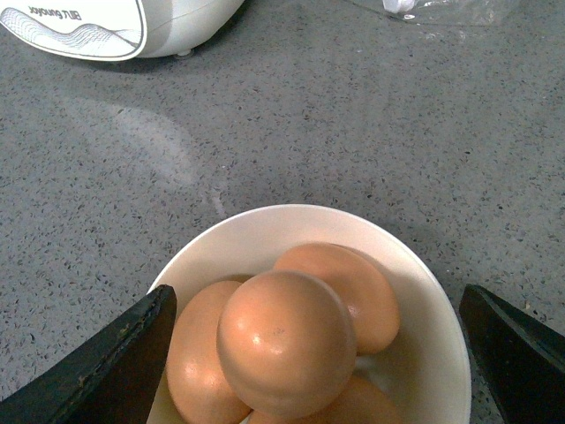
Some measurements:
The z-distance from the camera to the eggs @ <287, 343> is 0.086 m.
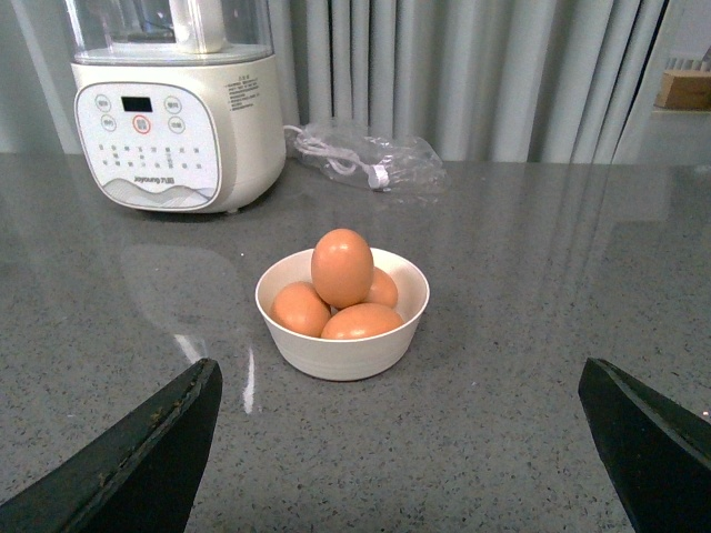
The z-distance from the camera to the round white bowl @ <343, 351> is 0.264 m.
